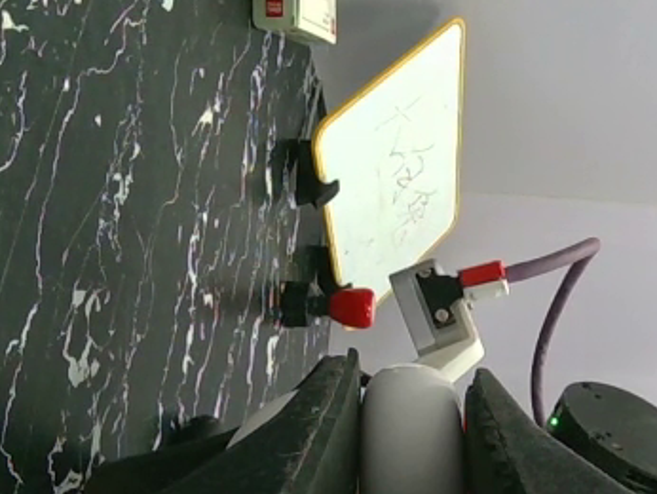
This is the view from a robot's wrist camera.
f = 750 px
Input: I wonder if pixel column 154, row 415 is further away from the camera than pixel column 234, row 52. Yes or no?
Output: no
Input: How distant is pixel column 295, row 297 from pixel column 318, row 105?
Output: Straight line: 8.6 in.
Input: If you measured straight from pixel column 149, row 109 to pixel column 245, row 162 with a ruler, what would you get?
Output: My estimate is 6.1 in.
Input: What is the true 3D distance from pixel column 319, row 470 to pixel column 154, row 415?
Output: Around 12.4 in, point to point.
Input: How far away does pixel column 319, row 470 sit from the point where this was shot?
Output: Estimated at 3.7 in.
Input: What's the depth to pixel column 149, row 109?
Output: It's roughly 14.7 in from the lens.
